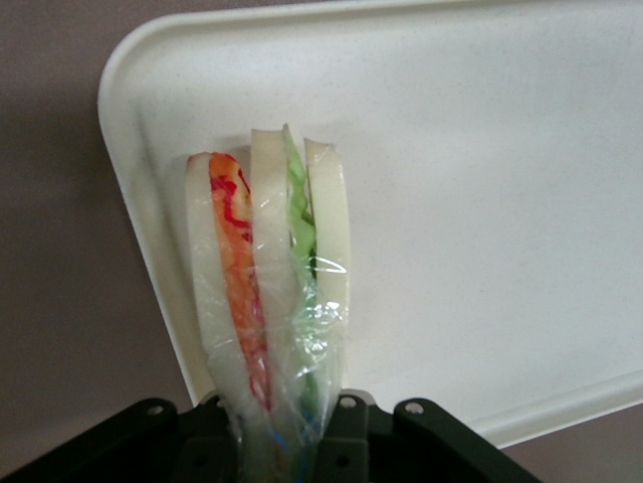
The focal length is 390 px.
Let me know the depth of the sandwich at (268, 292).
=> Approx. 108 mm
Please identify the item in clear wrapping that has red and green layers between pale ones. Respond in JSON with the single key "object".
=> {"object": "sandwich"}
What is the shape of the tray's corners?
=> Smoothly rounded.
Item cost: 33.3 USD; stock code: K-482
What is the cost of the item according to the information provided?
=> The item costs 33.3 USD.
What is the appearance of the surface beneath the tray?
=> A plain, brownish-grey surface.
